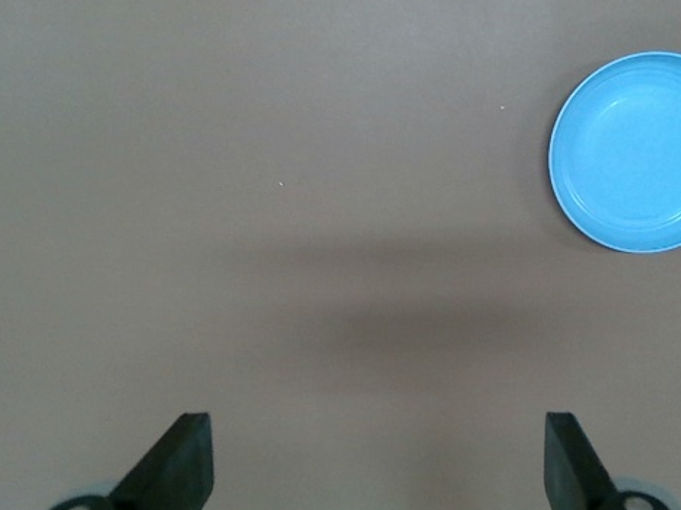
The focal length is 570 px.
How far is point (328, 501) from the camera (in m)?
0.65
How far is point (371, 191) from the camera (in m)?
0.58
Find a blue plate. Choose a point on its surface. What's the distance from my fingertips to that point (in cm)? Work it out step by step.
Where the fingertips would meet: at (380, 425), depth ~ 16.4 cm
Blue plate: at (652, 139), depth ~ 56.6 cm
Ahead = object depth - fingertip depth = 56.6 - 16.4 = 40.2 cm
Right of the fingertips ~ 24.8 cm
Down from the fingertips ~ -13.5 cm
Distance = sqrt(ahead**2 + right**2 + down**2) = sqrt(40.2**2 + 24.8**2 + (-13.5)**2) = 49.1 cm
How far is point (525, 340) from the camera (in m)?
0.61
